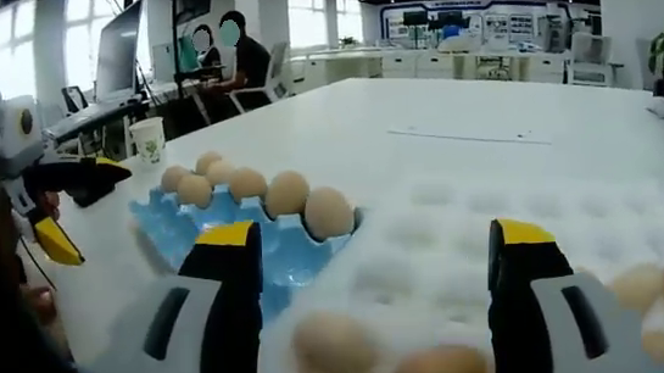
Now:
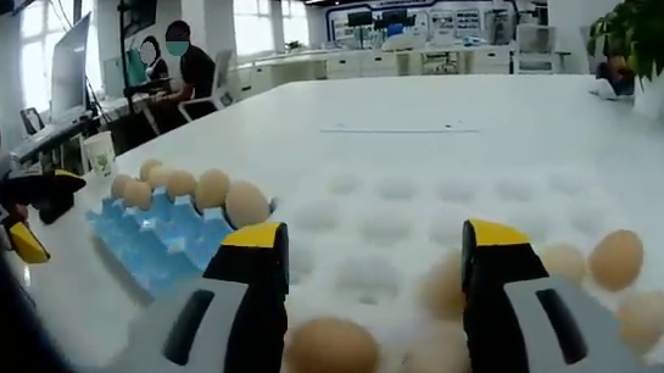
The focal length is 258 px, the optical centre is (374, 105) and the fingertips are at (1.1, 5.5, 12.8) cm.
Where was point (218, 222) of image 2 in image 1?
[295, 230]
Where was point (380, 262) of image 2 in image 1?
[477, 278]
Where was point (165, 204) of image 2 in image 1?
[228, 204]
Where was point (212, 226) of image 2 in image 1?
[288, 233]
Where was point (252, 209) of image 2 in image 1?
[335, 217]
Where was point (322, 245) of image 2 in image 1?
[416, 260]
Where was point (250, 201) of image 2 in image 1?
[332, 209]
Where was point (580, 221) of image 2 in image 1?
[650, 240]
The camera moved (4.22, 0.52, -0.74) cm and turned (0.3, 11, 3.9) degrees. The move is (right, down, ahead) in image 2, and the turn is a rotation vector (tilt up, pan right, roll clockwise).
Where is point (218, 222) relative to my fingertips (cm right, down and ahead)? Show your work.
Same point in image 1: (295, 230)
Lens distortion: too large to triangulate
Depth by eye ≈ 16.8 cm
Right of the camera ≈ -12.9 cm
Down from the camera ≈ 9.7 cm
Offset = (right, down, depth) − fingertips = (-12.9, 9.7, 16.8) − (1.1, 5.5, 12.8) = (-14.0, 4.2, 4.0) cm
Is that point where the fingertips would close? no
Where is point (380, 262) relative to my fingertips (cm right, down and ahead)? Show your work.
Same point in image 1: (477, 278)
Lens distortion: too large to triangulate
Depth by eye ≈ 13.8 cm
Right of the camera ≈ 0.4 cm
Down from the camera ≈ 9.7 cm
Offset = (right, down, depth) − fingertips = (0.4, 9.7, 13.8) − (1.1, 5.5, 12.8) = (-0.7, 4.2, 1.0) cm
Is that point where the fingertips would close? no
